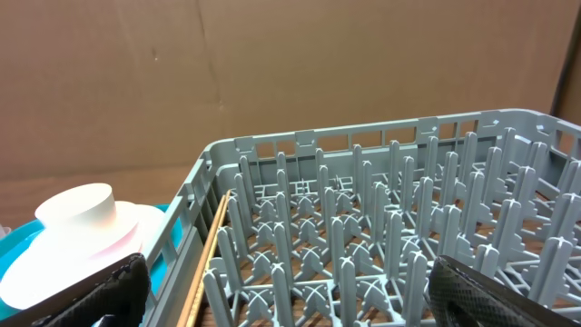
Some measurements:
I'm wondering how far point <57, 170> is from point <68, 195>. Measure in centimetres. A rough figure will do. 39 centimetres
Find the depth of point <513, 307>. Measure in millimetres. 62 millimetres
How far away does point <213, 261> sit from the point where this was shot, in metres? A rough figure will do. 0.31 metres
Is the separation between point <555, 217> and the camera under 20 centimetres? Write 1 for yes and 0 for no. 0
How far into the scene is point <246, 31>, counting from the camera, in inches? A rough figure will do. 21 inches
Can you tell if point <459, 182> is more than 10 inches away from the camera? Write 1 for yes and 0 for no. 1
